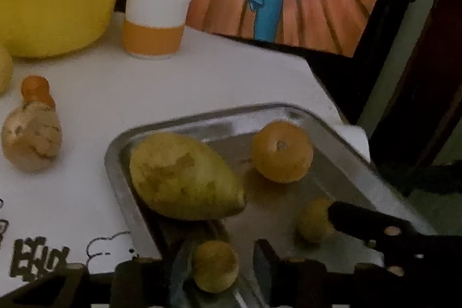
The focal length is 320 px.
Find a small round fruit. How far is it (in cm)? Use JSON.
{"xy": [215, 272], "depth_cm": 15.9}
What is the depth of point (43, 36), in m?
0.290
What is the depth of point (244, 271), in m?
0.186
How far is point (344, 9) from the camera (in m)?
0.776
